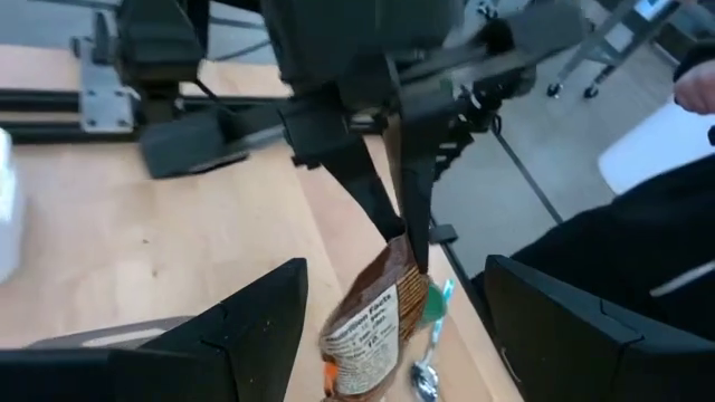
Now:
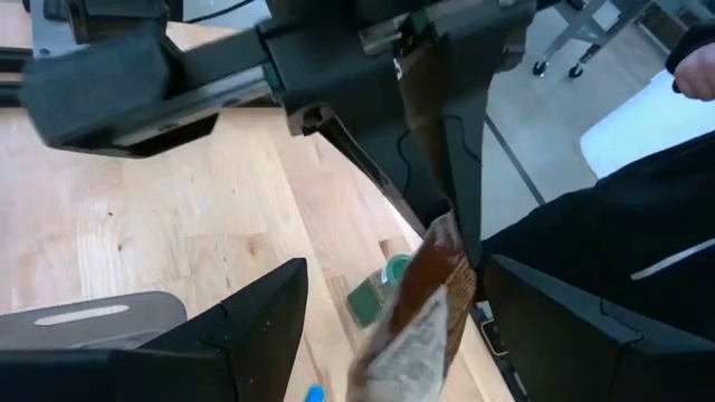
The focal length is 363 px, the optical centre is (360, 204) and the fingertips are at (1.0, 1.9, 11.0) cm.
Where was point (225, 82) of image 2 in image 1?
[258, 134]
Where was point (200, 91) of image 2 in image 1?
[242, 140]
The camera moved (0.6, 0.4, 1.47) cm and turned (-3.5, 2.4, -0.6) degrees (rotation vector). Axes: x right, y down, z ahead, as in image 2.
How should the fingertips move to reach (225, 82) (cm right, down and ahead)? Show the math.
Match in image 1: (258, 134)
Lens distortion: small
Corrected for the turn = (258, 134) rotated by (3.5, -2.4, 0.6) degrees = (241, 108)
Shift in y = 108 - 82 = 26 px
Pixels from centre = 108 - 204 = -96 px
Depth = (focal length × move down - pixels from centre × move ahead) / shift = (363 × 0.4 - (-96) × 1.47) / 26 = (145.2 - (-141.12)) / 26 = 286.32 / 26 = 11.0 cm
Right of the camera = (x - centre x) × depth / focal length = (225 - 360) × 11.0 / 363 = -4.1 cm
Down from the camera = (y - centre y) × depth / focal length = (82 - 204) × 11.0 / 363 = -3.7 cm
Offset = (right, down, depth) - fingertips = (-4.1, -3.7, 11.0) - (1.0, 1.9, 11.0) = (-5.1, -5.6, 0.0) cm
Between the fingers? no
